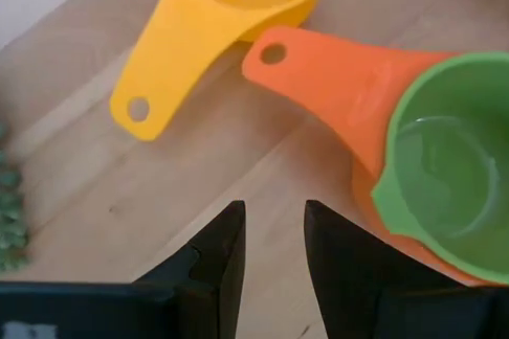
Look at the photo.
remaining TCP advance to the orange cup at (x=333, y=77) - 3.5 centimetres.
remaining TCP advance to the green cup at (x=470, y=172) - 4.9 centimetres.
the green cup at (x=470, y=172) horizontal side vs hand - Right.
end effector lateral offset to the orange cup at (x=333, y=77) - Right 2.5 centimetres.
wrist-cam vertical offset from the gripper axis to the orange cup at (x=333, y=77) - Up 3.9 centimetres.
